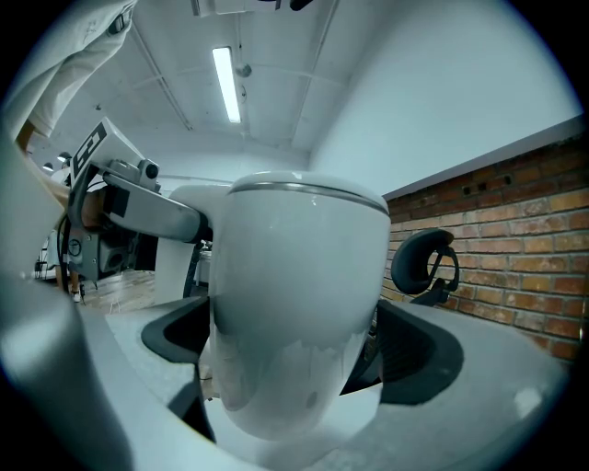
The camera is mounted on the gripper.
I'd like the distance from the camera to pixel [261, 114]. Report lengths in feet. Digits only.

7.1

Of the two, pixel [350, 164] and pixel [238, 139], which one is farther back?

pixel [238, 139]

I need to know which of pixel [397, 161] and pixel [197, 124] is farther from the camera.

pixel [197, 124]

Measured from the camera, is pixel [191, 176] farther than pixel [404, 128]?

yes

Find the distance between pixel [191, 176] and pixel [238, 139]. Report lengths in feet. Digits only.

4.5

